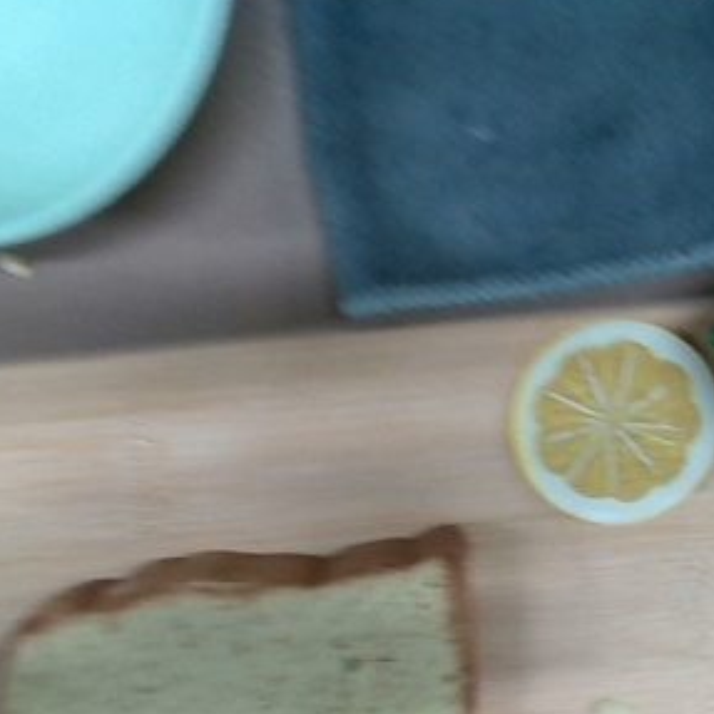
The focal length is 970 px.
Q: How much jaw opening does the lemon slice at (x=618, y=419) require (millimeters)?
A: 58 mm
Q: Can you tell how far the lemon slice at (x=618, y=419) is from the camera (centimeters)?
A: 26.8 cm
